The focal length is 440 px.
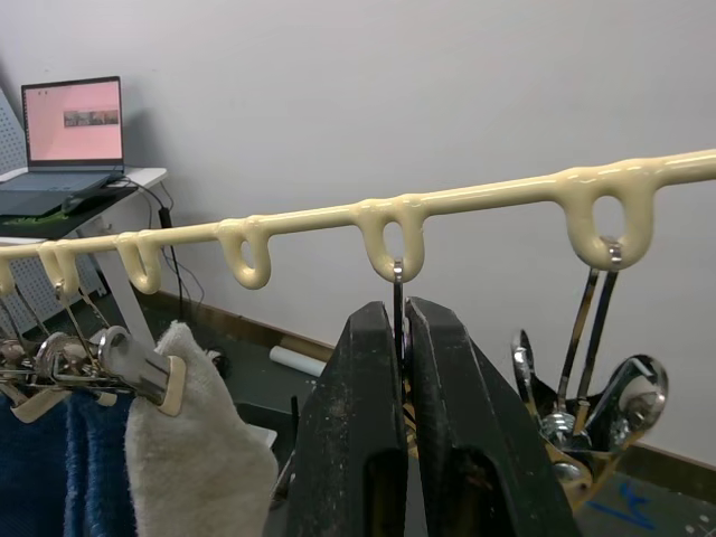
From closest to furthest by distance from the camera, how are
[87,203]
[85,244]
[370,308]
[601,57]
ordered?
[370,308] → [85,244] → [601,57] → [87,203]

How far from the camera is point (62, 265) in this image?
0.16 metres

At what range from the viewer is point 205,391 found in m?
0.20

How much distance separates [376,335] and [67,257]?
0.462 feet

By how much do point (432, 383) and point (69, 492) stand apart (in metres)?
0.19

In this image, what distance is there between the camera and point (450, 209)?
10.7cm

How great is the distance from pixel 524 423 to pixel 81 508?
7.89 inches

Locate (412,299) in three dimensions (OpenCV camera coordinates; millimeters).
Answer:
(11, 7, 94)

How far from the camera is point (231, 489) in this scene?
0.721ft

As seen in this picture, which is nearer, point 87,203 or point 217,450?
point 217,450

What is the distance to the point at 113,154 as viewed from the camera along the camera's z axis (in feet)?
3.38

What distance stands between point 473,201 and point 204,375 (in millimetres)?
154

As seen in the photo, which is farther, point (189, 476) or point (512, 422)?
point (189, 476)

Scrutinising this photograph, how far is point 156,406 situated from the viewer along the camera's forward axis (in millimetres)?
173

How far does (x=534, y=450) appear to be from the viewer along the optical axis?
0.06 metres

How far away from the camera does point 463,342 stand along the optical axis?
78 millimetres

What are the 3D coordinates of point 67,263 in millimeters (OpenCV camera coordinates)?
(-110, -1, 164)

